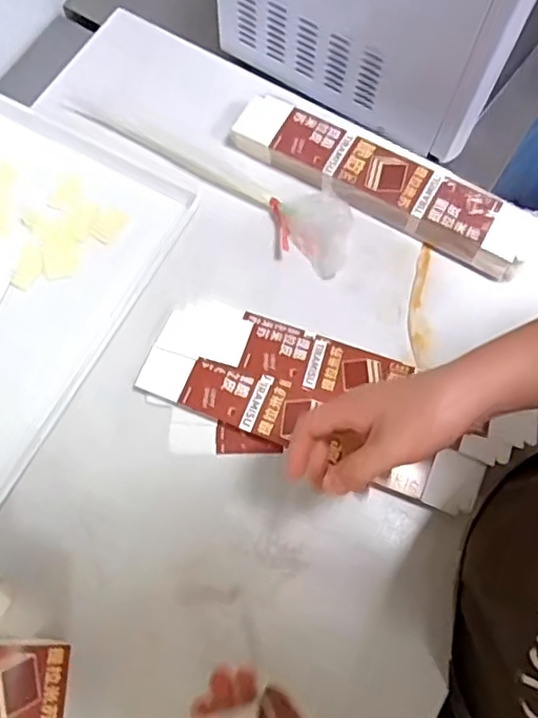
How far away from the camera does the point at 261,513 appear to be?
59.7cm

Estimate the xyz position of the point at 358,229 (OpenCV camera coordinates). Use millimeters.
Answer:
(102, -147, 709)

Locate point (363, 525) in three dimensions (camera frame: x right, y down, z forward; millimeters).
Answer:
(90, 160, 590)

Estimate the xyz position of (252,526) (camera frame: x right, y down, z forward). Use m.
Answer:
(-0.016, 0.162, 0.594)

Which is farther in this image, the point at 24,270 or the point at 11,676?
the point at 24,270

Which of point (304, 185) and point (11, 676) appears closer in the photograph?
point (11, 676)

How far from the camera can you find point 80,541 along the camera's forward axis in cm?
59.3

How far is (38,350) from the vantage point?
648 millimetres

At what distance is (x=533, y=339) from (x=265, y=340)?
0.973 feet

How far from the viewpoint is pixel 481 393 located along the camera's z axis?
0.417 meters

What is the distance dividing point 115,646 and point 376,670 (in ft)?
0.789

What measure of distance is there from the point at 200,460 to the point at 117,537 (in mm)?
109

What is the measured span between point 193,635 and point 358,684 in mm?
156

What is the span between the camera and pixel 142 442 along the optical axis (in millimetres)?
624

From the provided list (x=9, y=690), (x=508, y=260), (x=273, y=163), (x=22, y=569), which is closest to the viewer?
(x=9, y=690)

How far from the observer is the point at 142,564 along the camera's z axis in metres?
0.588

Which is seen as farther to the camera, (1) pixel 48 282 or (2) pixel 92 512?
(1) pixel 48 282

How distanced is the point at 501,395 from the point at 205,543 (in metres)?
0.318

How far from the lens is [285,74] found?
749 mm

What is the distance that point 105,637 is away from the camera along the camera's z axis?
56.7 cm

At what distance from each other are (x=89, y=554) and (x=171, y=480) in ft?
0.345

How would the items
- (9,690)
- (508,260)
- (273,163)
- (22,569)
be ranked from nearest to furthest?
(9,690), (22,569), (508,260), (273,163)

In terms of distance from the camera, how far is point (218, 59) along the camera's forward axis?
791 mm
